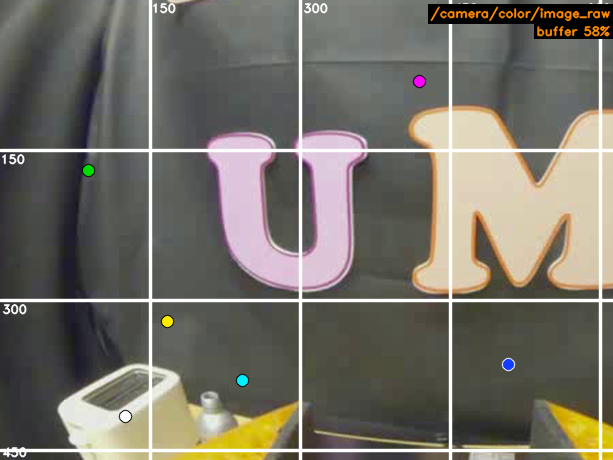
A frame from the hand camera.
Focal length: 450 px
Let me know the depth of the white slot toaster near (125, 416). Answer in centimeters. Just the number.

55.0

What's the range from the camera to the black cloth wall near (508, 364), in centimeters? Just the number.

64.7

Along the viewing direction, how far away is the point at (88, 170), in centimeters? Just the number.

93.0

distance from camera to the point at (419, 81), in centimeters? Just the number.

62.9

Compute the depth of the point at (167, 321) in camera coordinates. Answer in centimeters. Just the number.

90.3

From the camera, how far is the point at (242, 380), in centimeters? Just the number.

86.4

